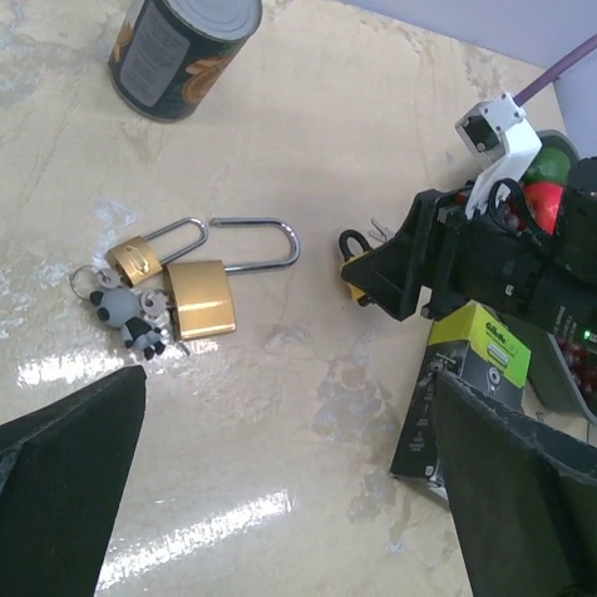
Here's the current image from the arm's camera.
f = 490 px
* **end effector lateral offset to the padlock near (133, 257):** left: 11.5 centimeters
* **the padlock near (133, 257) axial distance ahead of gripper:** 16.8 centimeters
